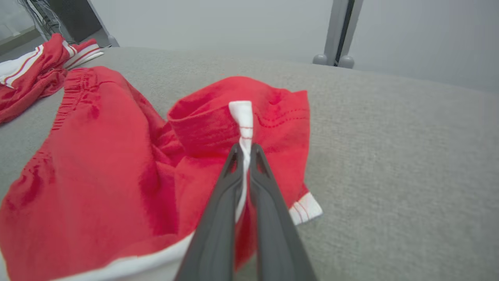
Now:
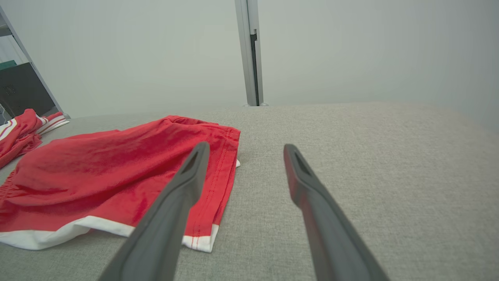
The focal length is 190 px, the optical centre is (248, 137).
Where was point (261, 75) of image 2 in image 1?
[359, 11]
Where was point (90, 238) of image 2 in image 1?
out of view
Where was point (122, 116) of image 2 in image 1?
[162, 55]
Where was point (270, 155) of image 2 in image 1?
[408, 210]
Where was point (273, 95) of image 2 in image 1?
[366, 45]
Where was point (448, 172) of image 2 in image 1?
out of view
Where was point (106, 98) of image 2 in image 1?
[150, 22]
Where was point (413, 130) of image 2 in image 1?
out of view
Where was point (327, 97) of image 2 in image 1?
[452, 63]
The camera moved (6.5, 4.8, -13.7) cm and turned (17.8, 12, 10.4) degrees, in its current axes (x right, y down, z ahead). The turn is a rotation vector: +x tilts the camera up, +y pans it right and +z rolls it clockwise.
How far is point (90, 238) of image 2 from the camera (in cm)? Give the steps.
Match in image 1: out of view, so can't triangulate
Estimated depth: about 19.2 cm
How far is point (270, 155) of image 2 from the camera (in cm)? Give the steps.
Match in image 1: (408, 210)
Lens distortion: too large to triangulate
Estimated depth: about 26.7 cm
